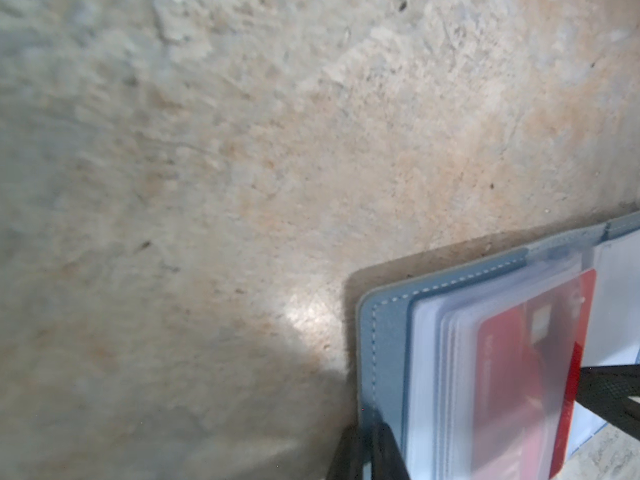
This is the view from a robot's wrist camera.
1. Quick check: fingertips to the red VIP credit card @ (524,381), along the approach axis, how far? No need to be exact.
Roughly 2 cm.
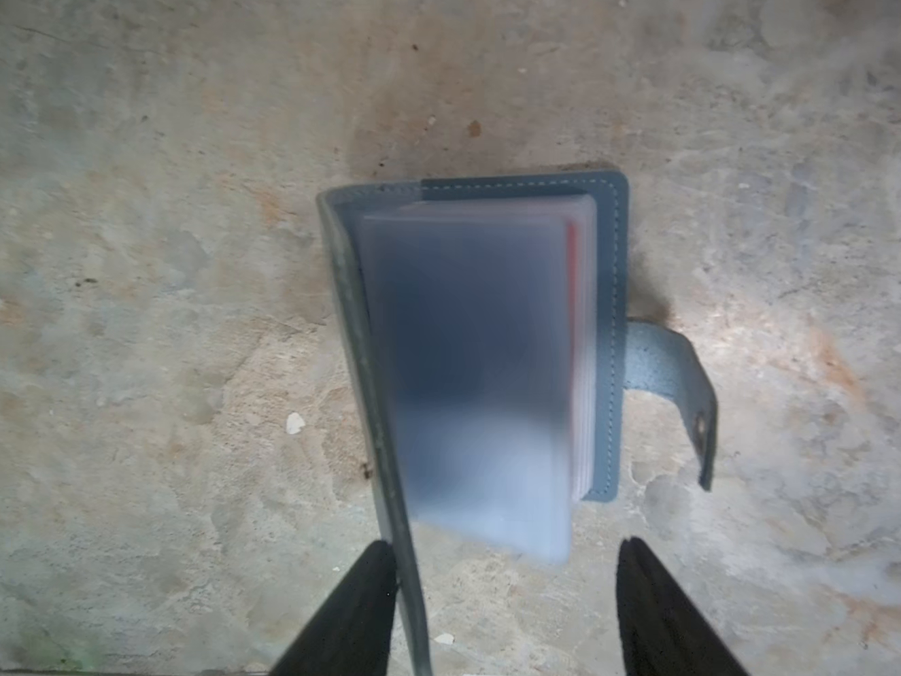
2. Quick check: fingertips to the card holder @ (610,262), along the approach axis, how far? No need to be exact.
Roughly 6 cm.
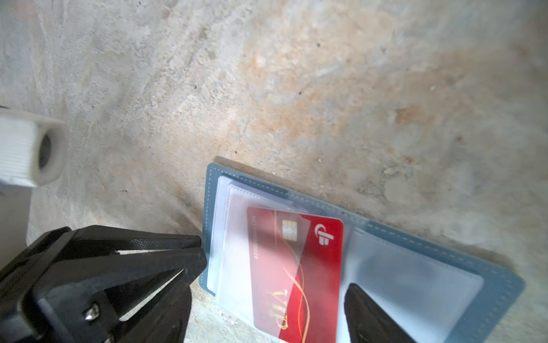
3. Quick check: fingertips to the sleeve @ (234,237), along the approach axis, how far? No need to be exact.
Roughly 4 cm.
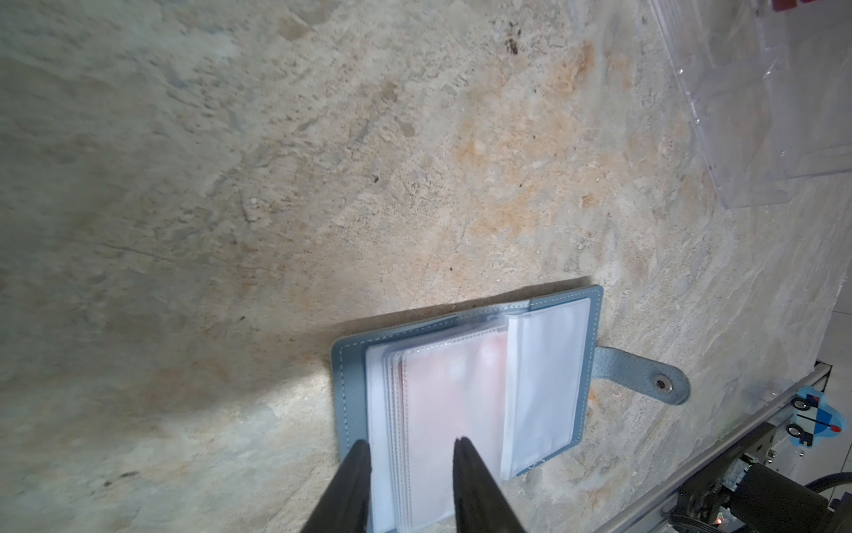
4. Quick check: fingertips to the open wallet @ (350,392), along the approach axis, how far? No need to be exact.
Roughly 3 cm.
